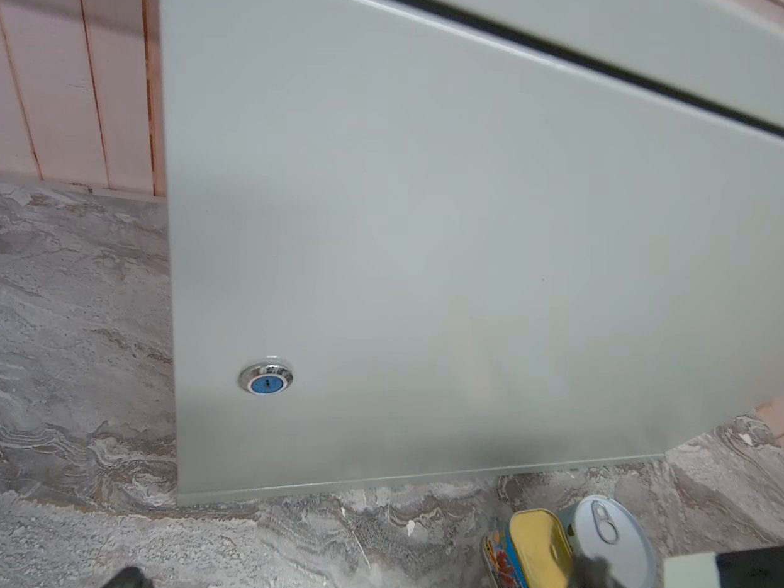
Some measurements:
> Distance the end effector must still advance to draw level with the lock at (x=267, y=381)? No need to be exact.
12 centimetres.
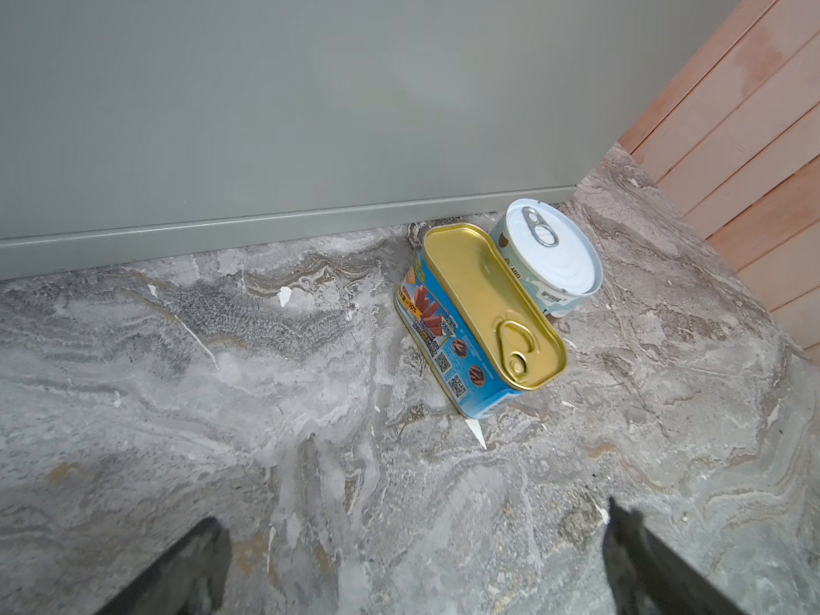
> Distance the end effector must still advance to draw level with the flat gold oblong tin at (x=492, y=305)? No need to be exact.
13 centimetres.
